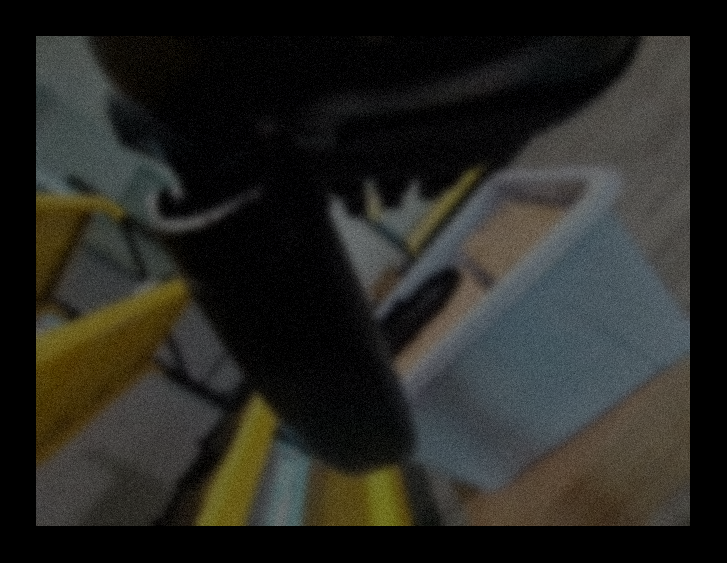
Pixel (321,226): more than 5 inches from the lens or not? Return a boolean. False
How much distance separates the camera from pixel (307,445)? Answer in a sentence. It's roughly 3.0 inches from the lens.
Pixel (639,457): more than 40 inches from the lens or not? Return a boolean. False
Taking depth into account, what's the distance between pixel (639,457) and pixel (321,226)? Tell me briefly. Approximately 26.4 inches.
